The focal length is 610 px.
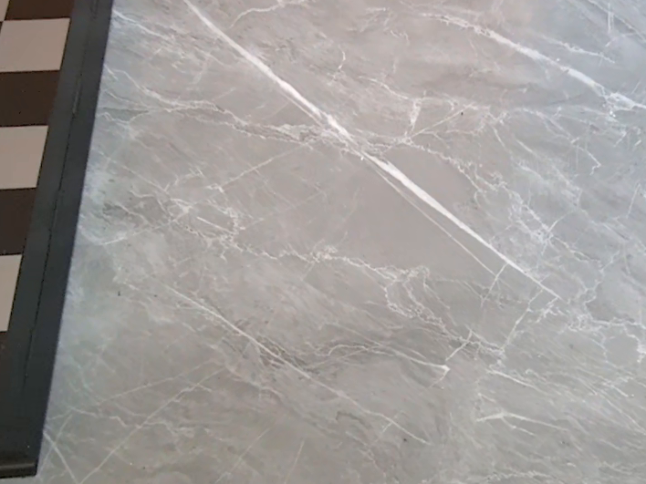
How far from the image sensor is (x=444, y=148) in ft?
1.179

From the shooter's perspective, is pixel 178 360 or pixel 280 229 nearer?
pixel 178 360

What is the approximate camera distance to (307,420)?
28.8cm

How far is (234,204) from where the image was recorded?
358mm

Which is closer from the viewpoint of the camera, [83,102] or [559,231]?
[559,231]

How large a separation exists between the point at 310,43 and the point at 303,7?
0.098 feet

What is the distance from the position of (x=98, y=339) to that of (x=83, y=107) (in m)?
0.133

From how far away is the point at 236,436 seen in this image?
290 millimetres

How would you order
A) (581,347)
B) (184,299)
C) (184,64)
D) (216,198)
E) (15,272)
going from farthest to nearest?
(184,64) → (216,198) → (184,299) → (15,272) → (581,347)

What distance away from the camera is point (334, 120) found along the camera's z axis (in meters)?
0.380

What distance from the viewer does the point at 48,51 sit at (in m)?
0.376

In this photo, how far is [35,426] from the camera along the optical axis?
0.298m

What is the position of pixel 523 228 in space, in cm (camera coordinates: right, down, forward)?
(11.0, -0.7, 32.5)

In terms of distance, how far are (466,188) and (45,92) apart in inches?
8.79

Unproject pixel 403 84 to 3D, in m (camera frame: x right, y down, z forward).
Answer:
(0.052, -0.088, 0.388)

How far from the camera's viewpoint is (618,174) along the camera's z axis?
335 millimetres

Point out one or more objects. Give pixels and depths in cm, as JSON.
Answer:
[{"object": "tabletop", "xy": [618, 183], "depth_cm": 33.2}]

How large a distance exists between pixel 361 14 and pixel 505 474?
290 mm
